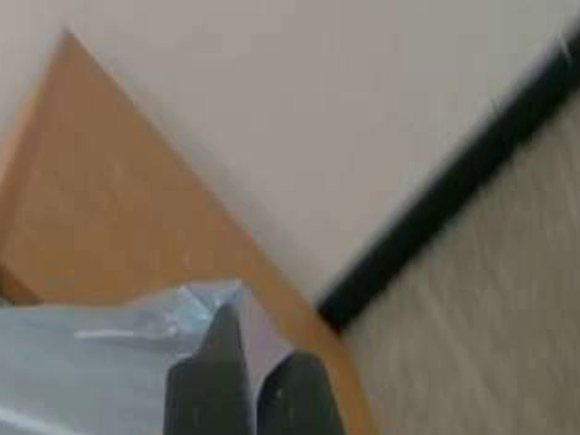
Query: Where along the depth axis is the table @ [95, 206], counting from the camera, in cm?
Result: 42.2 centimetres
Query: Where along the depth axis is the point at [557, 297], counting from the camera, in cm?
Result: 64.2 centimetres
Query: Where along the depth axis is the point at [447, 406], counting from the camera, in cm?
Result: 65.5 centimetres
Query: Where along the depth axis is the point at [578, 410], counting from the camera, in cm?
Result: 56.4 centimetres
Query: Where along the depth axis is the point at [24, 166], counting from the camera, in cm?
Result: 36.7 centimetres
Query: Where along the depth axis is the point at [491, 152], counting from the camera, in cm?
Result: 77.5 centimetres
